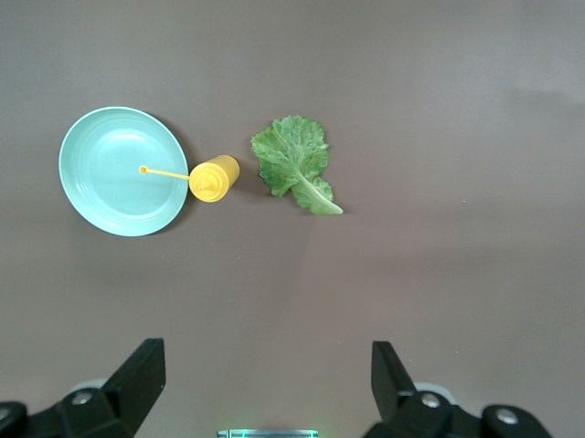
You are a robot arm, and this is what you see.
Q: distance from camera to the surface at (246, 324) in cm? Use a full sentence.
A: The depth of the surface at (246, 324) is 62.8 cm.
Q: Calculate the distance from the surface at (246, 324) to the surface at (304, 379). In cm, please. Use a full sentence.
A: The Euclidean distance from the surface at (246, 324) to the surface at (304, 379) measures 15.5 cm.
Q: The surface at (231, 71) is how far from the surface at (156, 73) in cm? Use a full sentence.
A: Going straight from the surface at (156, 73) to the surface at (231, 71) covers 11.3 cm.
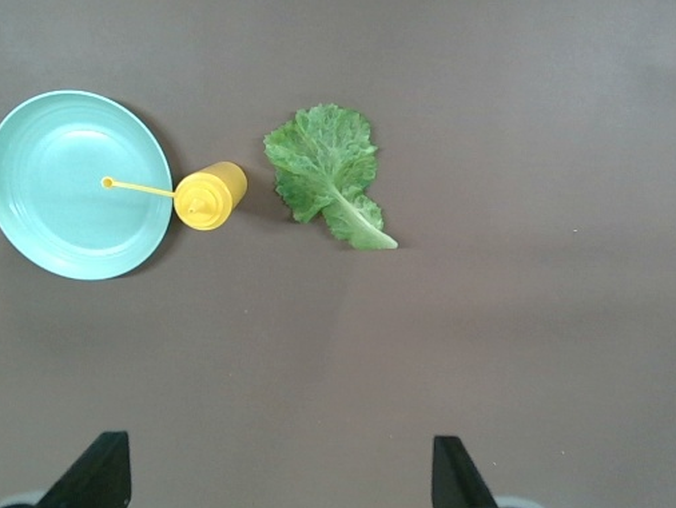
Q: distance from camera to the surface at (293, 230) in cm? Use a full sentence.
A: The depth of the surface at (293, 230) is 57.5 cm.
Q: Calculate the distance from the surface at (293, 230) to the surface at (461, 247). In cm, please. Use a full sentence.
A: The Euclidean distance from the surface at (293, 230) to the surface at (461, 247) measures 18.9 cm.
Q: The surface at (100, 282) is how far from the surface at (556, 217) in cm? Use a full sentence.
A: Going straight from the surface at (556, 217) to the surface at (100, 282) covers 51.8 cm.
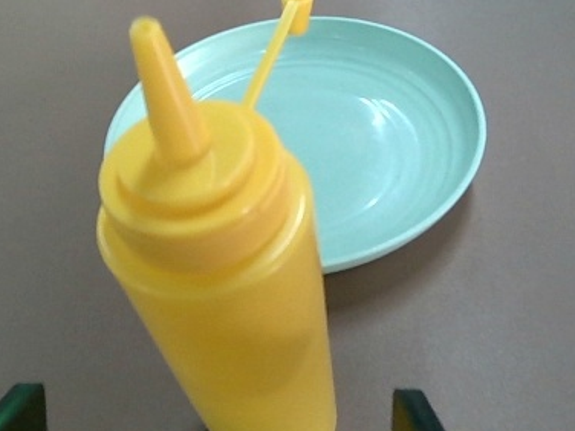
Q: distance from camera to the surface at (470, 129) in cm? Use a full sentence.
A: The depth of the surface at (470, 129) is 30.3 cm.
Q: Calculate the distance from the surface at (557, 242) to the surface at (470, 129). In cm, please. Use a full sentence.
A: The Euclidean distance from the surface at (557, 242) to the surface at (470, 129) measures 6.9 cm.
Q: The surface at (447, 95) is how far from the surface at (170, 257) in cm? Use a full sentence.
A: Going straight from the surface at (170, 257) to the surface at (447, 95) covers 25.4 cm.
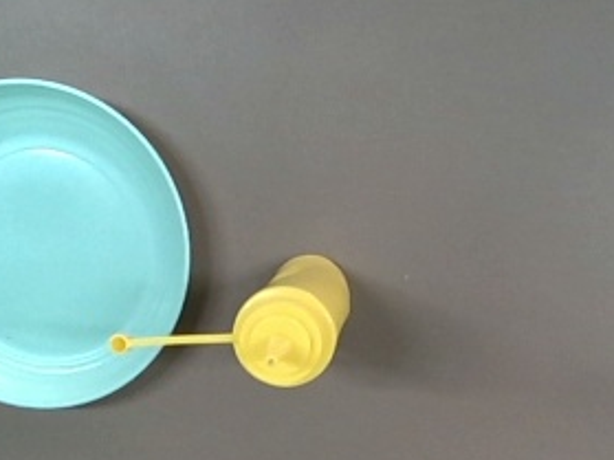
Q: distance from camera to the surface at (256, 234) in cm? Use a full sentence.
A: The depth of the surface at (256, 234) is 53.0 cm.
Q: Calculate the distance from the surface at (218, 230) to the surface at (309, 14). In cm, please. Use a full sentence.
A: The Euclidean distance from the surface at (218, 230) to the surface at (309, 14) measures 13.8 cm.
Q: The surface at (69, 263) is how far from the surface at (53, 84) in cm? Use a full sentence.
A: Going straight from the surface at (53, 84) to the surface at (69, 263) covers 10.8 cm.
